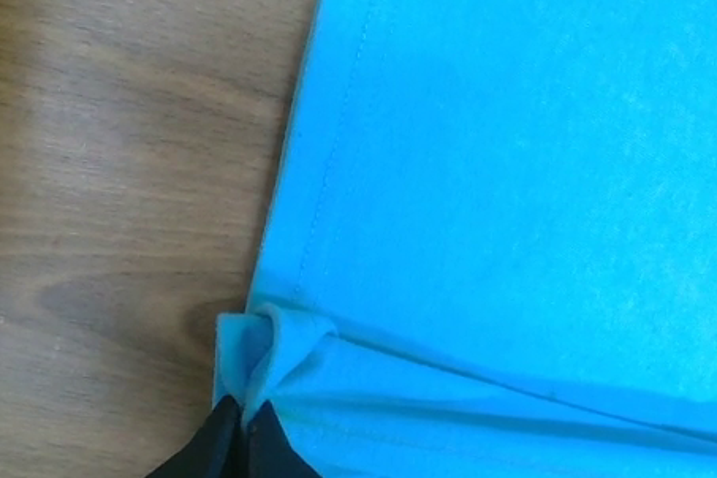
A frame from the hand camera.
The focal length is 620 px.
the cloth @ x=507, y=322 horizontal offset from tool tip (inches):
right: 3
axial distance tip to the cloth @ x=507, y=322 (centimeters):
3
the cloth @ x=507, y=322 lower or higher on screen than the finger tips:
higher
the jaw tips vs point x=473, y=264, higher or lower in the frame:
lower
